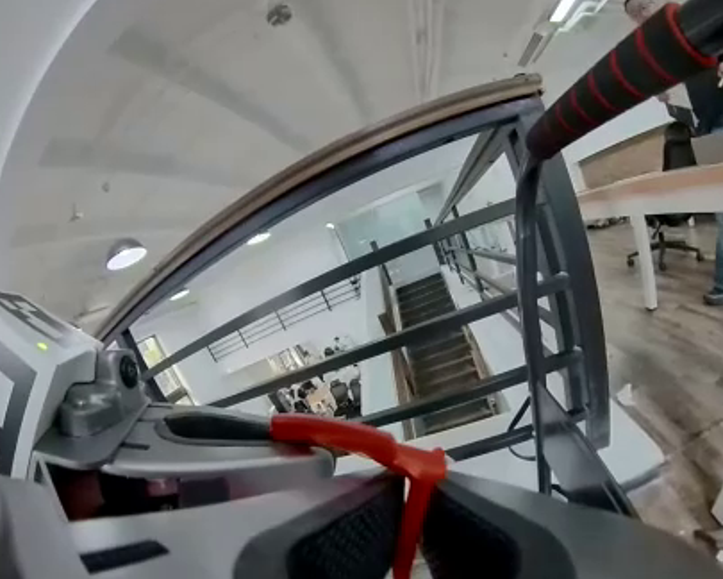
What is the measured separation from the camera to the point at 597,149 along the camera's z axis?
3.62 meters

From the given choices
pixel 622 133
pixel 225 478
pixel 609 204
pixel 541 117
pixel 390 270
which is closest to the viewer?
pixel 225 478

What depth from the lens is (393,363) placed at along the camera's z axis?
4223 millimetres

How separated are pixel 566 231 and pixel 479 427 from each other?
72.1cm

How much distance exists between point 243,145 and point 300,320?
4414 millimetres

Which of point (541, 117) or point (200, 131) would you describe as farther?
point (200, 131)

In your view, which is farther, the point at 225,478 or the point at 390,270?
the point at 390,270

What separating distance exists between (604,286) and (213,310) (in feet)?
28.53

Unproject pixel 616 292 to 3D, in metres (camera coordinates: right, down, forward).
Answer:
(1.868, -0.065, 1.477)

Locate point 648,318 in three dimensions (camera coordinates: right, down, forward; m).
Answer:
(1.580, 0.087, 0.990)

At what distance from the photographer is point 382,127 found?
48.1 cm

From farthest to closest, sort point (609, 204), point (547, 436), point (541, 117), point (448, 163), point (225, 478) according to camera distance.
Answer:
point (448, 163), point (609, 204), point (547, 436), point (541, 117), point (225, 478)

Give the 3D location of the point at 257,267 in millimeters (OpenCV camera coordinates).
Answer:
(-2759, -636, 7187)

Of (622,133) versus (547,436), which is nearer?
(547,436)

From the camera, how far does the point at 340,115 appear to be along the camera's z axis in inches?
185.32

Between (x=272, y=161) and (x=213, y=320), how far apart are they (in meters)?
4.87

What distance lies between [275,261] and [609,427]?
24.012 feet

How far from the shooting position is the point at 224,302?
752.4 cm

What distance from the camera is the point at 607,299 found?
1471 millimetres

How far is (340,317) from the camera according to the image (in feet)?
22.88

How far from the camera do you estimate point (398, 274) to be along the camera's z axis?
6.72 metres

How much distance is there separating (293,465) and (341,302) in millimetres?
6924

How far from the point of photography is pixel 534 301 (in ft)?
1.02
